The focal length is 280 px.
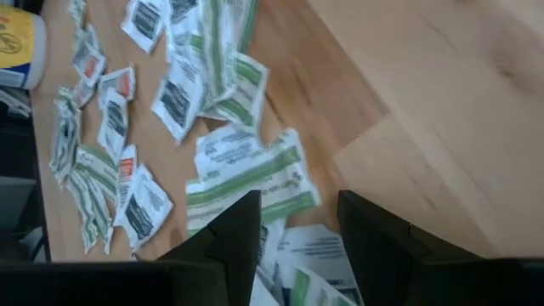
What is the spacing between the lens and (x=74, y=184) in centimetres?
28.2

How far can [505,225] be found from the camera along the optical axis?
8.1 cm

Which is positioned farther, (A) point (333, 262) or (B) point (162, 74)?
(B) point (162, 74)

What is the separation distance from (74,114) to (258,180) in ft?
0.864

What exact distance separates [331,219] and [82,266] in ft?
0.303

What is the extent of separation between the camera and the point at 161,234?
19.0 centimetres

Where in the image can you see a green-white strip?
(246, 184)

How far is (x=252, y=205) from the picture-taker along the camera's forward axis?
9.0 centimetres

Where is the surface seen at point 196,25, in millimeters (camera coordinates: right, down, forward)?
(-50, -78, 168)

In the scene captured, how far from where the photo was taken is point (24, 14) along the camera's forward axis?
0.363m

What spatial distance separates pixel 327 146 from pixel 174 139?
113 millimetres

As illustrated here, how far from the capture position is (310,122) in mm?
122

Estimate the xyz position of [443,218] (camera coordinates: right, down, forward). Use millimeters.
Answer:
(55, 21, 90)

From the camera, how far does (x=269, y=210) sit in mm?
127

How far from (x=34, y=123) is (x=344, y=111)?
0.480 m

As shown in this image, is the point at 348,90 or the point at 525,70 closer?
the point at 525,70

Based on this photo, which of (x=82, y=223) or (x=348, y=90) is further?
(x=82, y=223)

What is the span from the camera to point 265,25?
0.463 feet
